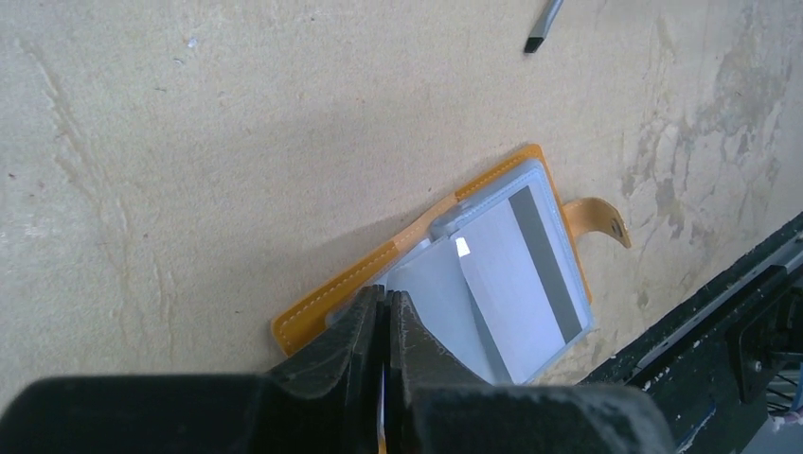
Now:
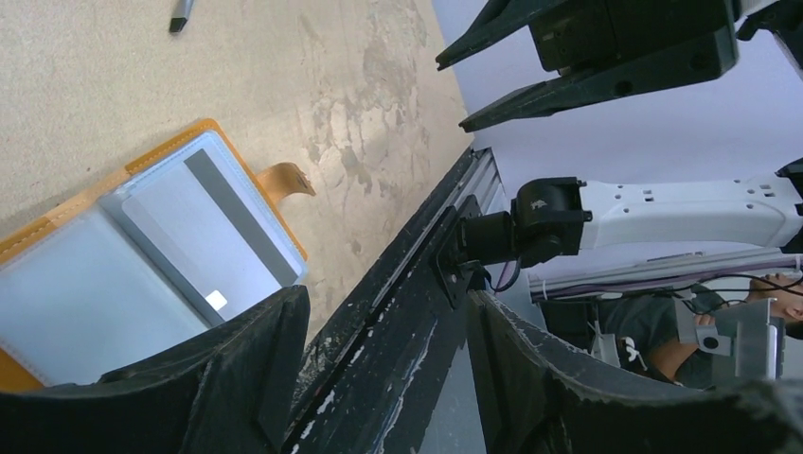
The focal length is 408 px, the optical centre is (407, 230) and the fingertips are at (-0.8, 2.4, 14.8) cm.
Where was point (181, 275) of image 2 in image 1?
[481, 315]
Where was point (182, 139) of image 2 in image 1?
[506, 166]
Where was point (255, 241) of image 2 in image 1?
[550, 287]
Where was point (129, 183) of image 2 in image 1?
[459, 217]
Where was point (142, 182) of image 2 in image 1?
[470, 216]
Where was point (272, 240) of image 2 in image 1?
[567, 288]
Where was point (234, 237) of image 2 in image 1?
[533, 280]
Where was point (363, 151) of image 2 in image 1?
[684, 186]
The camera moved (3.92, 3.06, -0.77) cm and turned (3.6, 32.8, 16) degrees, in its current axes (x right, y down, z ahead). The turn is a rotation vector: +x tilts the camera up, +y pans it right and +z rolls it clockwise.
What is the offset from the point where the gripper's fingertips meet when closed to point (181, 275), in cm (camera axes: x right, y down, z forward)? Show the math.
Match in image 1: (481, 315)
Lens distortion: small
Corrected for the turn = (481, 315) rotated by (-3.6, -32.8, -16) degrees = (268, 356)
Shift in x = 268 - 181 = 87 px
Pixels from centre = 268 - 407 = -139 px
Depth = (focal length * move right - pixels from centre * move ahead) / shift = (408 * 3.92 - (-139) * (-0.77)) / 87 = (1599.36 - 107.03) / 87 = 1492.33 / 87 = 17.2 cm
Right of the camera = (x - centre x) * depth / focal length = (181 - 407) * 17.2 / 408 = -9.5 cm
Down from the camera = (y - centre y) * depth / focal length = (275 - 230) * 17.2 / 408 = 1.9 cm
From the fingertips = (right, down, depth) - fingertips = (-9.5, 1.9, 17.2) - (-0.8, 2.4, 14.8) = (-8.7, -0.5, 2.4) cm
Between the fingers? no
